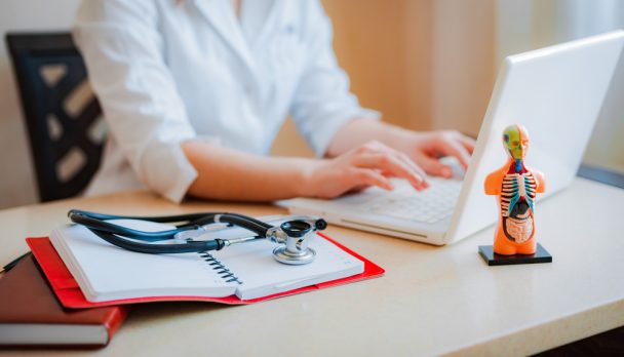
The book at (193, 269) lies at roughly 0.817 metres from the camera.
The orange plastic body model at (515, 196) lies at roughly 0.843 metres from the camera.
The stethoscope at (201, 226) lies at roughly 0.914 metres from the camera.
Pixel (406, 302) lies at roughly 0.798 metres from the camera.
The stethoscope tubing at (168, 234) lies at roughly 0.870 metres from the camera.
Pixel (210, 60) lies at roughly 1.275 metres from the camera.
